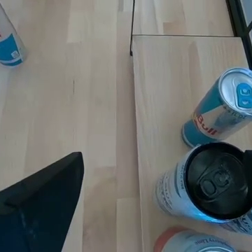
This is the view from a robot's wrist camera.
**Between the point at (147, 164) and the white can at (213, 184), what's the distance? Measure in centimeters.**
About 16.2 cm, straight-line.

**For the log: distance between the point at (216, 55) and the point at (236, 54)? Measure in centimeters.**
approx 3.8 cm

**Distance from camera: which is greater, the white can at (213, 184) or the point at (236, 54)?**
The farther one is the point at (236, 54).

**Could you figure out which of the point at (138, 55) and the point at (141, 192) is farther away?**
The farther one is the point at (138, 55).

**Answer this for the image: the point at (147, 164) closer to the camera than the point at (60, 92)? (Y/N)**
Y.

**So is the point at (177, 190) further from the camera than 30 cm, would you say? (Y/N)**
N.

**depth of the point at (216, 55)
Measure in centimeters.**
Around 37.9 cm.

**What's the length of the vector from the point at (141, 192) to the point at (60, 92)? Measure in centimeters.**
About 21.8 cm, straight-line.

